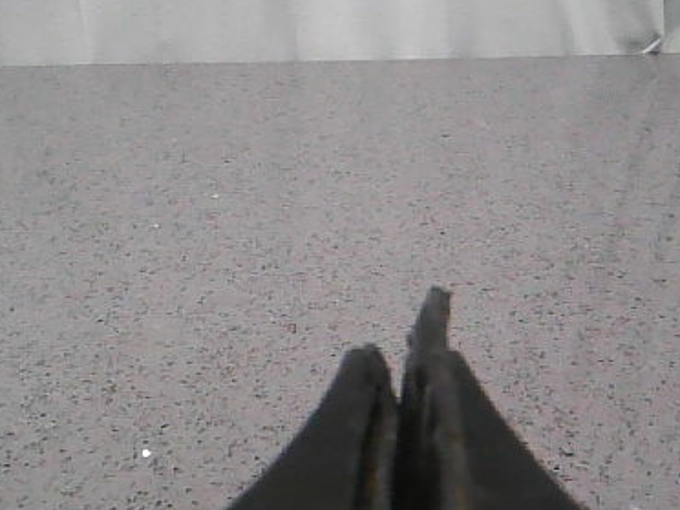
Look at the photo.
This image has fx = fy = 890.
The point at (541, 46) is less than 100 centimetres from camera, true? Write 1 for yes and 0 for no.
1
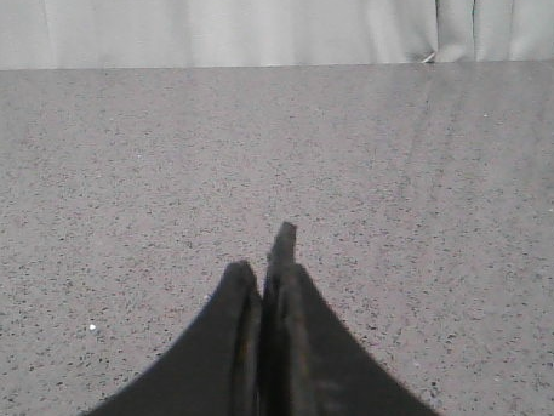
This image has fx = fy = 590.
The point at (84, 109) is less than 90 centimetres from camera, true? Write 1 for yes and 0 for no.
1
